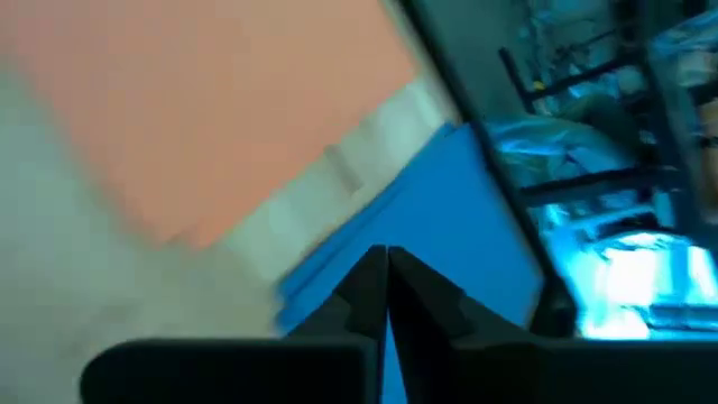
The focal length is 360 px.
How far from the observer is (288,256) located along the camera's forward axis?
0.838ft

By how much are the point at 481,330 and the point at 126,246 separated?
7.81 inches

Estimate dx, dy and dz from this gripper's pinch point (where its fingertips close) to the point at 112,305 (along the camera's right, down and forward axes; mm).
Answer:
(-137, 34, 76)

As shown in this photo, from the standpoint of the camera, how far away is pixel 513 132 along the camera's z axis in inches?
65.76

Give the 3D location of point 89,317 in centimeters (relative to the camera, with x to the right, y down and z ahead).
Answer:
(-13.3, 5.6, 17.8)

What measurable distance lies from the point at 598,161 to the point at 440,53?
4.862 feet

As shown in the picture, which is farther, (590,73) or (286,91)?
(590,73)

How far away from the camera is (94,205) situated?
19.0 centimetres

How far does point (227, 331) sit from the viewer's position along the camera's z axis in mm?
219

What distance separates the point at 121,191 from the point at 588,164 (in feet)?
5.964

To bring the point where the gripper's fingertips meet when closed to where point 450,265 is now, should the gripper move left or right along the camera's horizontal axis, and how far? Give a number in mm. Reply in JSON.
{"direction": "right", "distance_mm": 82}

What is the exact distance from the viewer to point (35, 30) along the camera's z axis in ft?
0.623

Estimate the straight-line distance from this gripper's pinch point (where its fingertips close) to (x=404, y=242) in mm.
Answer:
227

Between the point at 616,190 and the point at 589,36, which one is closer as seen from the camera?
the point at 616,190

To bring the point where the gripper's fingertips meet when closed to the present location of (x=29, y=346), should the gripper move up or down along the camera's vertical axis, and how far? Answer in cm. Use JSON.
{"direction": "down", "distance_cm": 4.6}

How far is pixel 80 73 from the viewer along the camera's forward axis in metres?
0.198

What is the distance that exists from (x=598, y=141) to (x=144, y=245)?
1.790 m

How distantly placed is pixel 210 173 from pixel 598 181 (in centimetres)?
125.4

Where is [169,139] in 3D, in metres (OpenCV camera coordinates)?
(-0.115, -0.038, 0.221)

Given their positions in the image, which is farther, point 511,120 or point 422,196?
point 511,120

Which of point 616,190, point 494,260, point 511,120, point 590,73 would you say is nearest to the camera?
point 494,260

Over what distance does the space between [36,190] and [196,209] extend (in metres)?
0.075

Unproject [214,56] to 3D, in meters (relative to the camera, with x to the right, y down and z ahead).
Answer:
(-0.100, -0.101, 0.251)

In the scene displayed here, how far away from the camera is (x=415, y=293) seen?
0.075m

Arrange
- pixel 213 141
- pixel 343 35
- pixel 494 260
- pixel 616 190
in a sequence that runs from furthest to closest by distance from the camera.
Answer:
pixel 616 190 > pixel 494 260 > pixel 343 35 > pixel 213 141

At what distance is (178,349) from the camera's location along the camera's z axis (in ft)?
0.110

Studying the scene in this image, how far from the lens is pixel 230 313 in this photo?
222mm
